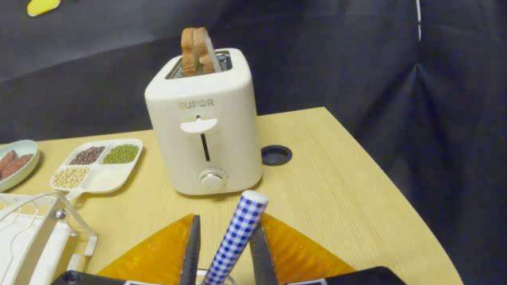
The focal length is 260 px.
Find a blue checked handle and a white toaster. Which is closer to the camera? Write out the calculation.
Blue checked handle: at (251, 206), depth ~ 10.8 cm
White toaster: at (201, 107), depth ~ 24.2 cm
Compare the depths: 10.8 < 24.2
Closer: blue checked handle
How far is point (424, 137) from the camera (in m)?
0.571
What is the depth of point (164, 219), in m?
0.281
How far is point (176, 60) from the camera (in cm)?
38.1
